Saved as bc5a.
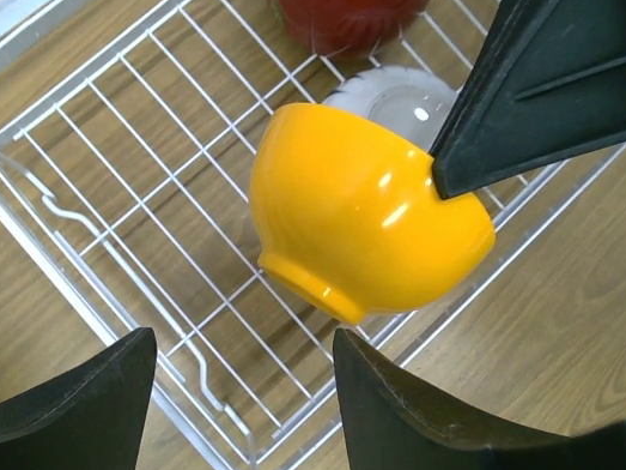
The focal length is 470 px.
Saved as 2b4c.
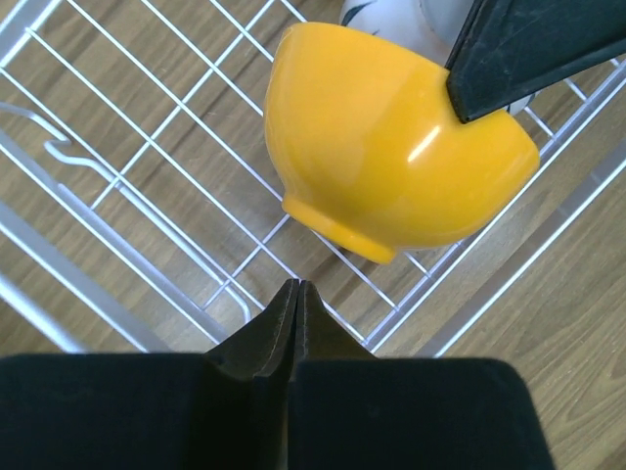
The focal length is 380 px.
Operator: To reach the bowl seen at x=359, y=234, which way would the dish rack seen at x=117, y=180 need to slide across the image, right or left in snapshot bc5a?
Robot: right
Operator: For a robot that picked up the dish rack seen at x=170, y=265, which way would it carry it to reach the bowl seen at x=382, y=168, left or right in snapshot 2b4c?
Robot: right
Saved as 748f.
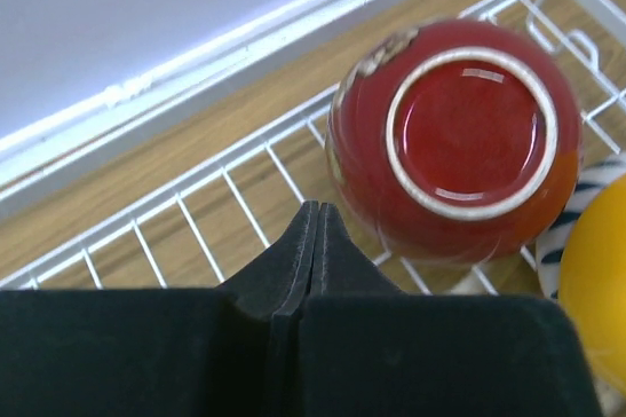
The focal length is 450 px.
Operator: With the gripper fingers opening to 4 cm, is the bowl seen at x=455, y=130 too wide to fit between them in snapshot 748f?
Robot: yes
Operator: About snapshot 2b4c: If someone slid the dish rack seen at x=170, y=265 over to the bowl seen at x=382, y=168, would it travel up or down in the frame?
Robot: up
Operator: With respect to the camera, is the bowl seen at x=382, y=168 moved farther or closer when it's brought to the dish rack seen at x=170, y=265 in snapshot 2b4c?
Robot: farther
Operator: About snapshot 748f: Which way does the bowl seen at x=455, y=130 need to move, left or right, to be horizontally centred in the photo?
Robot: left
